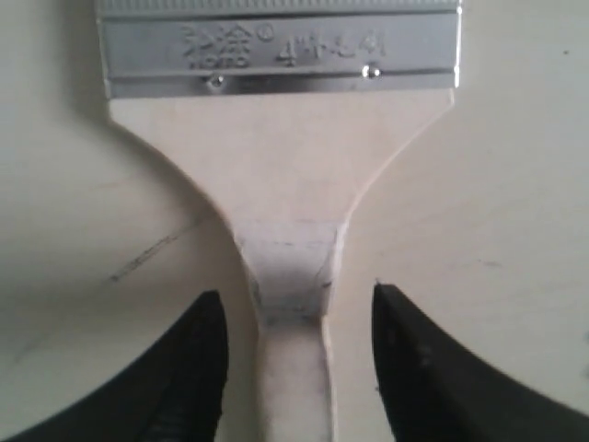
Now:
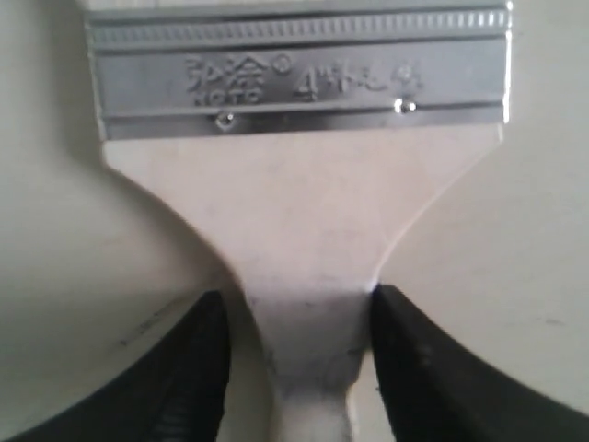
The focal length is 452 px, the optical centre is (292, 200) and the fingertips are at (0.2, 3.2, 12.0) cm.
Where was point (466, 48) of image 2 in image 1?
[423, 20]
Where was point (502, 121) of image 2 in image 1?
[453, 86]
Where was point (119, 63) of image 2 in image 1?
[123, 29]
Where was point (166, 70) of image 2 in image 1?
[164, 36]
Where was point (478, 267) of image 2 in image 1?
[429, 214]
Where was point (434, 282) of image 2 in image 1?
[393, 226]
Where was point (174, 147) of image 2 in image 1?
[172, 106]
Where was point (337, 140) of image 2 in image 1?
[313, 101]
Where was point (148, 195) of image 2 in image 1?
[150, 149]
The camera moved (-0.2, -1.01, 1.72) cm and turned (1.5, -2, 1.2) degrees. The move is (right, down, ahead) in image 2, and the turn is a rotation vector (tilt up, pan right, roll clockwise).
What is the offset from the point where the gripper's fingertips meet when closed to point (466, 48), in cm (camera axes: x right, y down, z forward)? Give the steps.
Same point in image 1: (423, 20)
Lens distortion: small
Without the rotation = (423, 20) rotated by (-1.5, 2, -1.2) degrees = (435, 29)
Parallax in x = 435 - 466 = -31 px
Pixels from centre = 435 - 292 = 143 px
Depth = (focal length * move right - pixels from centre * move ahead) / parallax = (452 * (-0.2) - 143 * 1.72) / (-31) = (-90.4 - 245.96) / (-31) = -336.36 / (-31) = 10.9 cm
Right of the camera = (x - centre x) * depth / focal length = (466 - 292) * 10.9 / 452 = 4.2 cm
Down from the camera = (y - centre y) * depth / focal length = (48 - 200) * 10.9 / 452 = -3.7 cm
From the fingertips = (right, down, depth) - fingertips = (4.2, -3.7, 10.9) - (0.2, 3.2, 12.0) = (4.0, -6.9, -1.1) cm
Is that point where the fingertips would close? no
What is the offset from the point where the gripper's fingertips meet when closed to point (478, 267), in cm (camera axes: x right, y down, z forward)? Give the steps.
Same point in image 1: (429, 214)
Lens distortion: small
Without the rotation = (429, 214) rotated by (-1.5, 2, -1.2) degrees = (447, 223)
Parallax in y = 223 - 267 = -44 px
Pixels from centre = 223 - 200 = 23 px
Depth = (focal length * move down - pixels from centre * move ahead) / parallax = (452 * (-1.01) - 23 * 1.72) / (-44) = (-456.52 - 39.56) / (-44) = -496.08 / (-44) = 11.3 cm
Right of the camera = (x - centre x) * depth / focal length = (478 - 292) * 11.3 / 452 = 4.7 cm
Down from the camera = (y - centre y) * depth / focal length = (267 - 200) * 11.3 / 452 = 1.7 cm
From the fingertips = (right, down, depth) - fingertips = (4.7, 1.7, 11.3) - (0.2, 3.2, 12.0) = (4.5, -1.5, -0.7) cm
Is that point where the fingertips would close? maybe
